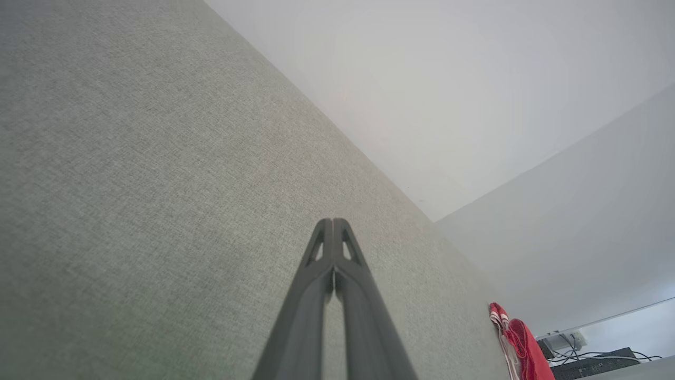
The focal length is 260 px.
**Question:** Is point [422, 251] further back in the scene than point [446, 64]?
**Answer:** no

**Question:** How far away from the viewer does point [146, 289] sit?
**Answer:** about 13.6 cm

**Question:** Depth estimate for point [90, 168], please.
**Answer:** about 14.7 cm

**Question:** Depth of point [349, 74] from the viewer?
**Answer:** about 60.9 cm

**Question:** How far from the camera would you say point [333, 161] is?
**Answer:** about 34.2 cm

